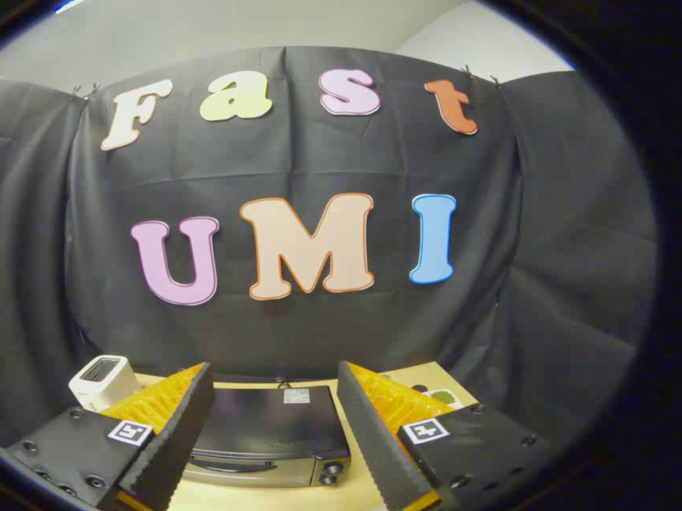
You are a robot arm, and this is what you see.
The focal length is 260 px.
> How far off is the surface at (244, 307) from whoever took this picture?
From the viewpoint of this photo, the surface at (244, 307) is 28.5 inches away.
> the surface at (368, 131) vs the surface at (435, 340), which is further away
From the camera's viewpoint, the farther of the surface at (368, 131) and the surface at (435, 340) is the surface at (435, 340).
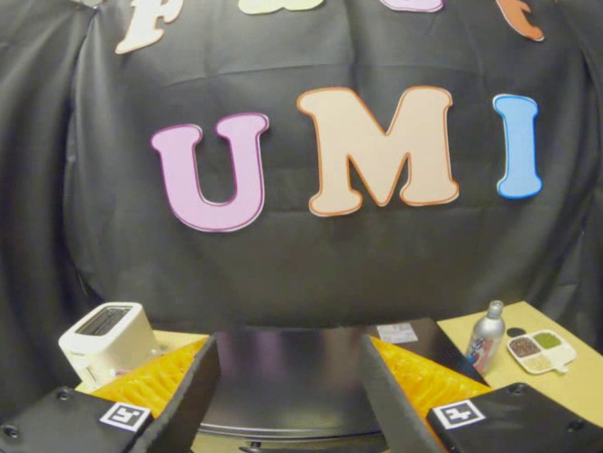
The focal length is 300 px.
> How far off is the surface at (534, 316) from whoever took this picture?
From the viewpoint of this photo, the surface at (534, 316) is 23.2 inches away.
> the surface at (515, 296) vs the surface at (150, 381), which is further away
From the camera's viewpoint, the farther of the surface at (515, 296) and the surface at (150, 381) is the surface at (515, 296).
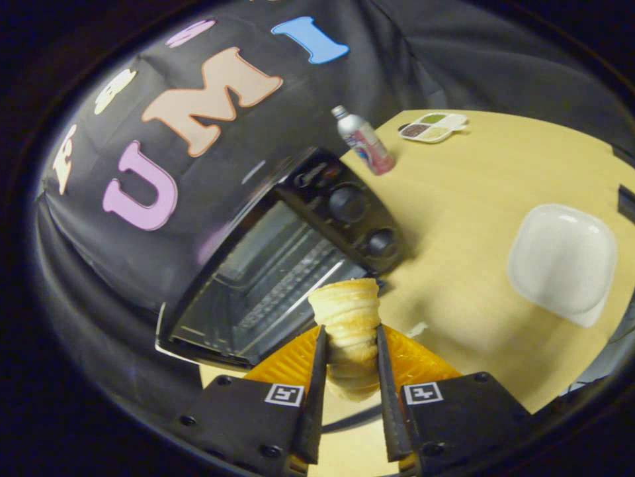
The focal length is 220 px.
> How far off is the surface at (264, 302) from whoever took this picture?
From the viewpoint of this photo, the surface at (264, 302) is 13.6 inches away.
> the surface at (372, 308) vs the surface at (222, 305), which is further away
From the camera's viewpoint, the farther of the surface at (372, 308) and the surface at (222, 305) is the surface at (222, 305).
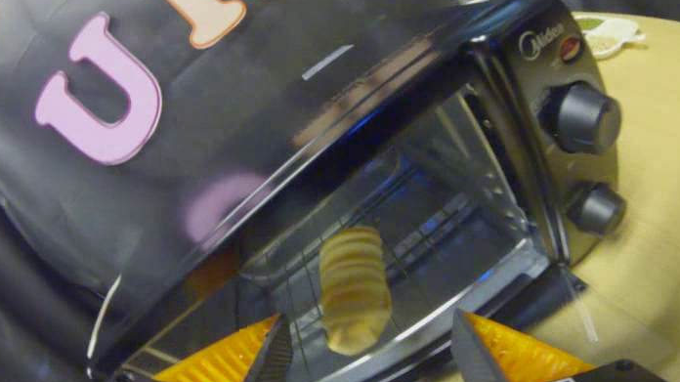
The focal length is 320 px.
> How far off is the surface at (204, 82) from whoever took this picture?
From the viewpoint of this photo, the surface at (204, 82) is 21.3 inches away.
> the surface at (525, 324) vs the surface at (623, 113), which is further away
From the camera's viewpoint, the farther of the surface at (525, 324) and the surface at (623, 113) is the surface at (623, 113).
